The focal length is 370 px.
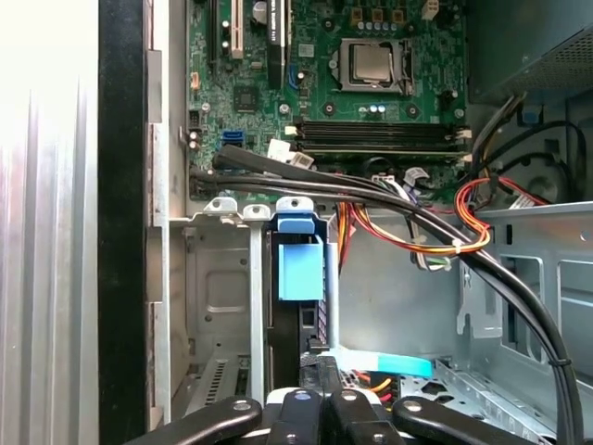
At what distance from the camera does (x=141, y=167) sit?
14.7cm

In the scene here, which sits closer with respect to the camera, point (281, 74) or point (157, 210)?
point (157, 210)

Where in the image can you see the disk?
[298, 269]

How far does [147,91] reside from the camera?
15.2cm

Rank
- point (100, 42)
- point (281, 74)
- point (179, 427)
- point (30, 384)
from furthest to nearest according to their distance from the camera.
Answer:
point (30, 384) > point (281, 74) > point (100, 42) > point (179, 427)

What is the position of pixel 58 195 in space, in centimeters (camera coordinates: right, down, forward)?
(-20.4, -2.8, 31.2)

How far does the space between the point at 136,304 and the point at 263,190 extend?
4.62 inches

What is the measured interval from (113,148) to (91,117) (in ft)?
0.688

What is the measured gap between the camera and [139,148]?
0.147m

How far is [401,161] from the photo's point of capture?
30.3 cm

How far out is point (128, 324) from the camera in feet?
0.479

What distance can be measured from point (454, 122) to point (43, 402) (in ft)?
1.402

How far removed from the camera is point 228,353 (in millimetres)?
315

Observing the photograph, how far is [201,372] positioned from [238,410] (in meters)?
0.217

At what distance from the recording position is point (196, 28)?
0.307m

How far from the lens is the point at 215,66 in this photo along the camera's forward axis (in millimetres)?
306

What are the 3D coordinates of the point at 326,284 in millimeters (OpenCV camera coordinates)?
(15, 28, 180)

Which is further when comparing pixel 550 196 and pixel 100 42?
pixel 550 196
